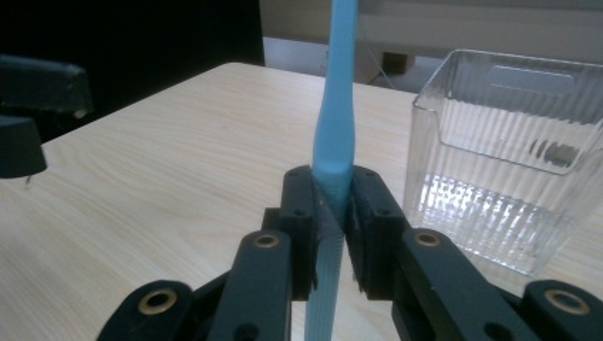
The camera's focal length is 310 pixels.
Q: depth of point (x=263, y=29)
A: 70.9 inches.
Q: Find the blue handle and give the pixel.
A: (x=334, y=134)
